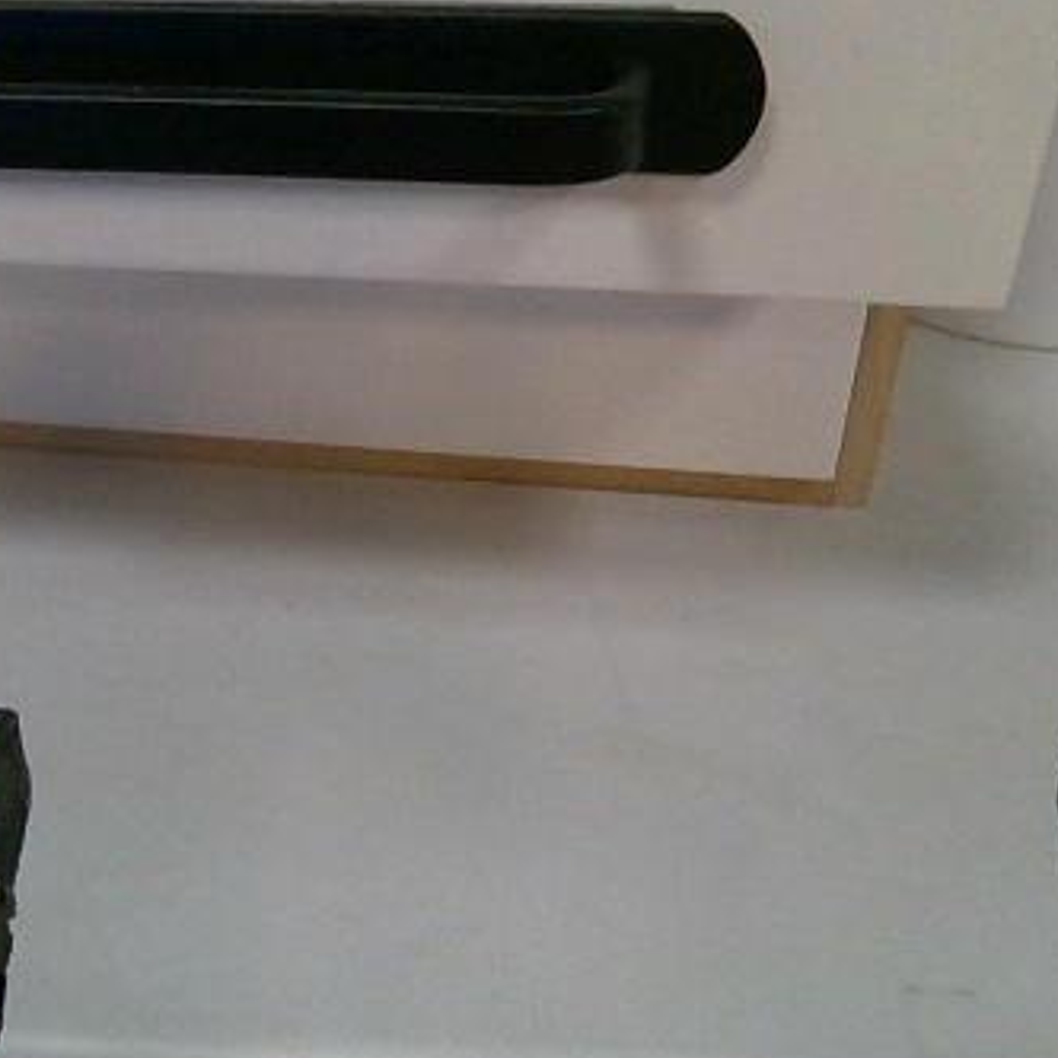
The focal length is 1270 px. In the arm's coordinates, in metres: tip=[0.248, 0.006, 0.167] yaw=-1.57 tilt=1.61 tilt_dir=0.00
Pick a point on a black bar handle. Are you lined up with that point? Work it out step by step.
Black bar handle: at (240, 90)
Going straight down, the gripper lands: below the picture
Gap right in the picture ~ -0.038 m
Gap up in the picture ~ 0.149 m
Picture right, in the arm's axes = (cos(yaw), sin(yaw)) = (cos(-1.57), sin(-1.57)) = (0.001, -1.000)
Picture up, in the arm's axes = (-sin(yaw), cos(yaw)) = (1.000, 0.001)
Move = gap right * picture right + gap up * picture up = -0.038 * (0.001, -1.000) + 0.149 * (1.000, 0.001) = (0.149, 0.038) m
Target = tip + move = (0.248, 0.006) + (0.149, 0.038) = (0.397, 0.044) m
Length of the move = sqrt(0.149**2 + 0.038**2) = 0.154 m
Lined up (within 0.02 m)? 0.154 >= 0.02, so no
